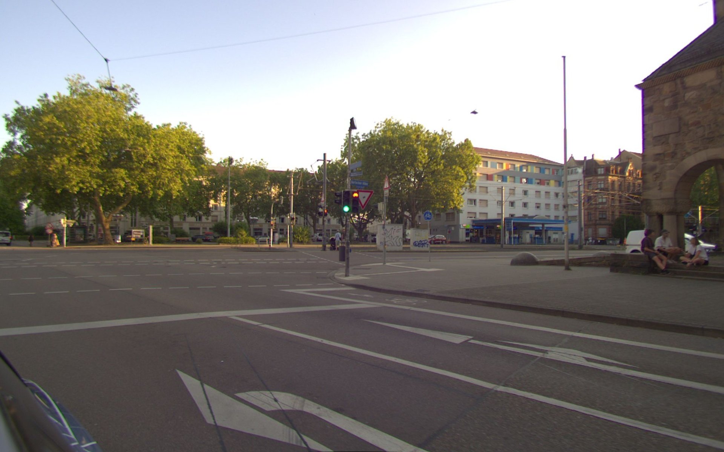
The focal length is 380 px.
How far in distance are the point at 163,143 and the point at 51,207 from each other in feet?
140

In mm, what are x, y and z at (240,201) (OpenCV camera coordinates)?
(-23031, -4505, 74829)

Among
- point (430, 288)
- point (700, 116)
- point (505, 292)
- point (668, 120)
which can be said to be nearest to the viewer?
point (505, 292)

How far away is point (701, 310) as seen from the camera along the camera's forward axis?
6.89m

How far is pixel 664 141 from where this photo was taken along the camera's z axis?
1306 centimetres

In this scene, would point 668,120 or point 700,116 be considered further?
point 668,120

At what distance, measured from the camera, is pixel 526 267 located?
1615 centimetres

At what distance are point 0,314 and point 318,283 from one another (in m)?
7.69

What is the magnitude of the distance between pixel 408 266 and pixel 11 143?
49.0 metres

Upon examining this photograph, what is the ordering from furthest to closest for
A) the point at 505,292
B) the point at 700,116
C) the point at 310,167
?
the point at 310,167, the point at 700,116, the point at 505,292

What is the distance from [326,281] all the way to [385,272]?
139 inches

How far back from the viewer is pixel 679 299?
7853 millimetres

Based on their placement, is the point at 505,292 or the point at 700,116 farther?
the point at 700,116

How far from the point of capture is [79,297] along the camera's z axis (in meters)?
8.78

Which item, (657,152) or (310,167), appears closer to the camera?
(657,152)

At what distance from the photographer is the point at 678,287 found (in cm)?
942

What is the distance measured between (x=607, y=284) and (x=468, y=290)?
13.5 ft

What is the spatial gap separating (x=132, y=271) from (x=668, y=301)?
56.7 feet

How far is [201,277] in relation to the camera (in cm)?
1356

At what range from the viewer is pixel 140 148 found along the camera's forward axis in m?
44.0

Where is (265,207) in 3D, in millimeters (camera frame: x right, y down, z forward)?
(-19131, -3474, 79275)

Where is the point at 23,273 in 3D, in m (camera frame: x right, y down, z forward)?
(-12.58, 1.79, 14.22)

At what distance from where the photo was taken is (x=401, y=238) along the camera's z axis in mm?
30427
